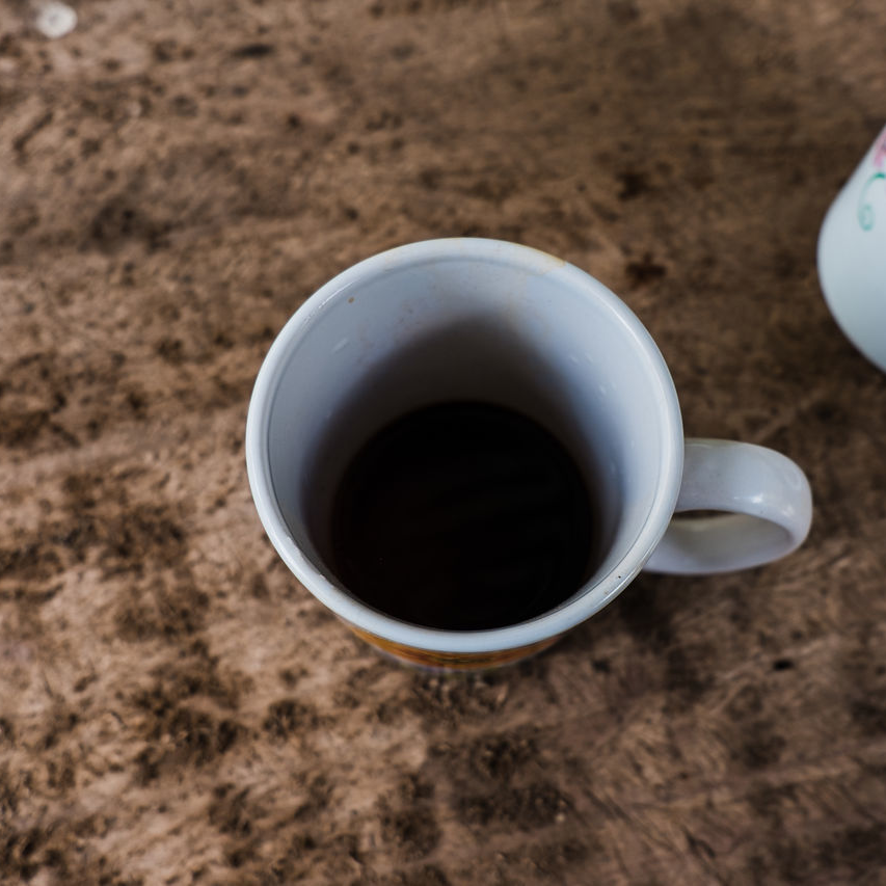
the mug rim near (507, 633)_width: 3.1 in
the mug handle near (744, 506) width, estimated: 1.1 in
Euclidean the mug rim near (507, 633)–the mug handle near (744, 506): 2.2 in
